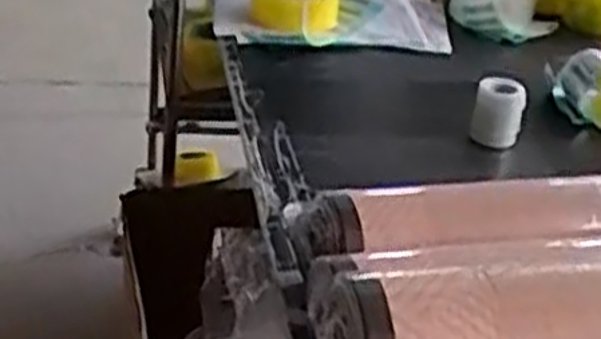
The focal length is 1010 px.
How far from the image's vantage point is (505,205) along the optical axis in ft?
2.909

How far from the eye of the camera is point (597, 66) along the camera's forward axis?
1234mm

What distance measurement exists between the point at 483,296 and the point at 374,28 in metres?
0.904

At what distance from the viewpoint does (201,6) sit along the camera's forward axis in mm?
1811

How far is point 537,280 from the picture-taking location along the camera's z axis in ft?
1.994

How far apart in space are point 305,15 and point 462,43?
0.750ft

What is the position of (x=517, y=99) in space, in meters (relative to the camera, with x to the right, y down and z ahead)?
(0.243, -0.078, 1.137)

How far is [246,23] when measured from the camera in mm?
1417

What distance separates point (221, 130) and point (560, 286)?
1549 millimetres

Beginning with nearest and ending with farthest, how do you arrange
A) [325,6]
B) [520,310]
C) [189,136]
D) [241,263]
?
[520,310] < [241,263] < [325,6] < [189,136]

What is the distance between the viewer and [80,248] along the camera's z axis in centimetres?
236.3

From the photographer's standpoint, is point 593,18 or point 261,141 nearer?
point 261,141

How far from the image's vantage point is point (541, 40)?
149.1cm

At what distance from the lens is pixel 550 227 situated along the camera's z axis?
0.859m

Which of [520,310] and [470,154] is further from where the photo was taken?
[470,154]

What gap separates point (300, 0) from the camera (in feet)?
4.815

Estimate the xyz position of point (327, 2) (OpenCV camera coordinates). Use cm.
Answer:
(3.9, -24.4, 146.3)

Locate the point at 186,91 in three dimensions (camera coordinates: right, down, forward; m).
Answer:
(-0.198, -0.135, 1.744)

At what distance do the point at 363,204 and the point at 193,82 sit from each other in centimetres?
91.8

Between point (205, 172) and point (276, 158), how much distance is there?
115.4 centimetres

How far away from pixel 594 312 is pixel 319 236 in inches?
11.15

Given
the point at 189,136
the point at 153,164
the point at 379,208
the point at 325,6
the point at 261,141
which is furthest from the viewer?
the point at 153,164

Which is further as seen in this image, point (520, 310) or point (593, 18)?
point (593, 18)
